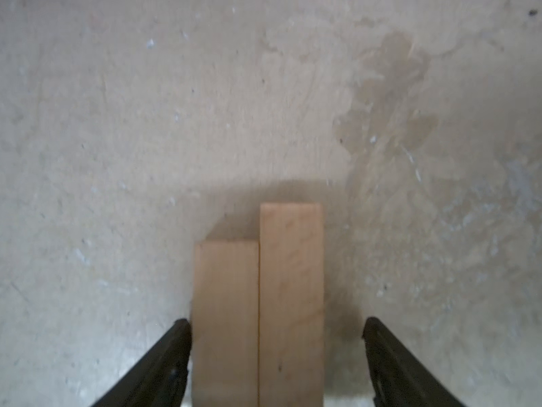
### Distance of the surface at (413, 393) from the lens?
2.5 inches

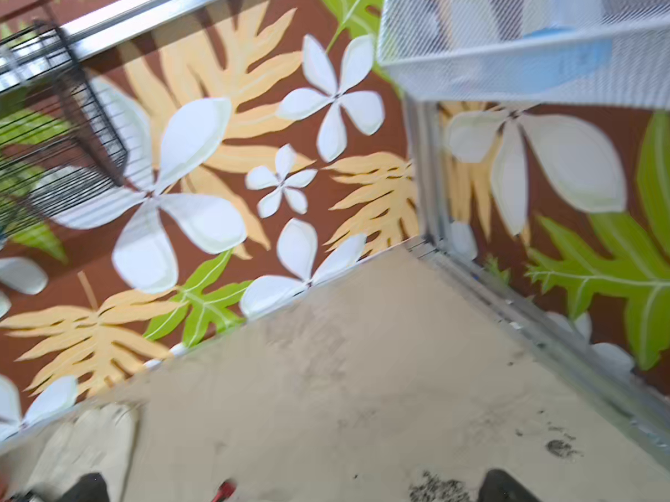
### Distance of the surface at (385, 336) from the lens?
18.5 inches

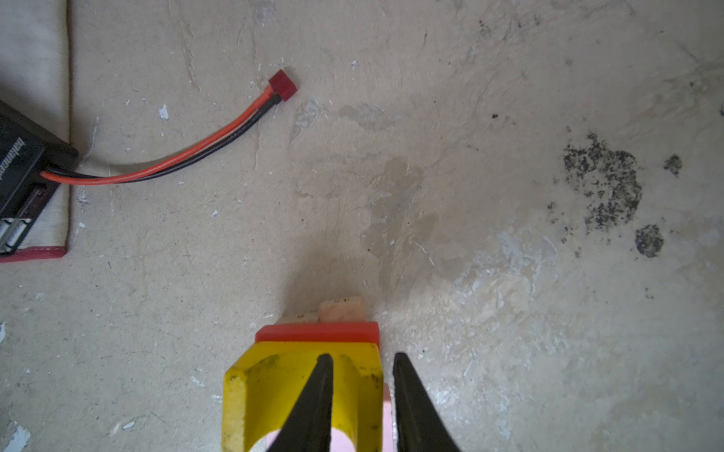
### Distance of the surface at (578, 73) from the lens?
6.4 inches

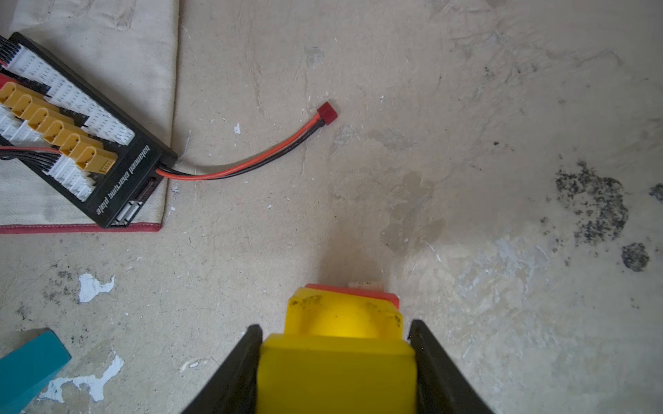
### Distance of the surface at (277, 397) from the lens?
3.0 inches

